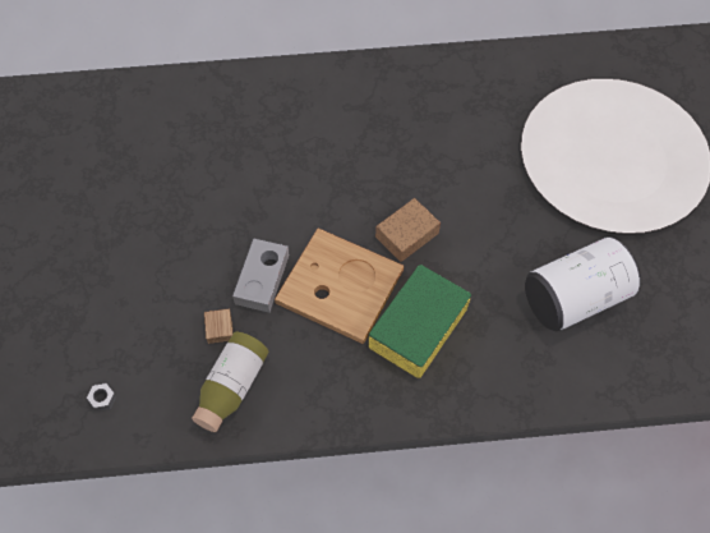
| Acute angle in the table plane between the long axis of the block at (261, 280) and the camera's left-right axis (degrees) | 76 |
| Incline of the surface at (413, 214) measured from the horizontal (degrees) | 0 |
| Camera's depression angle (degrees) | 61 |
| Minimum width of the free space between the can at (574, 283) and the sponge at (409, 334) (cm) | 7 |
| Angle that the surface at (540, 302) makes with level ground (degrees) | 90 |
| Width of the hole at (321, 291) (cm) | 2 |
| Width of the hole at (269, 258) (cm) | 2 |
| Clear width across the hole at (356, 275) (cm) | 4 |
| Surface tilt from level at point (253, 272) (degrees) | 0 |
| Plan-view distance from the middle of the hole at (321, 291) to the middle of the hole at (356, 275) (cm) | 5 |
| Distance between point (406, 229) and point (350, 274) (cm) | 9 |
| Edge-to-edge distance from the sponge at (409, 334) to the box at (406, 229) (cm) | 3 |
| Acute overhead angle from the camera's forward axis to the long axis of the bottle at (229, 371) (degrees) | 24 |
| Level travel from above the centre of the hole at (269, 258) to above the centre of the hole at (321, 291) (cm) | 7 |
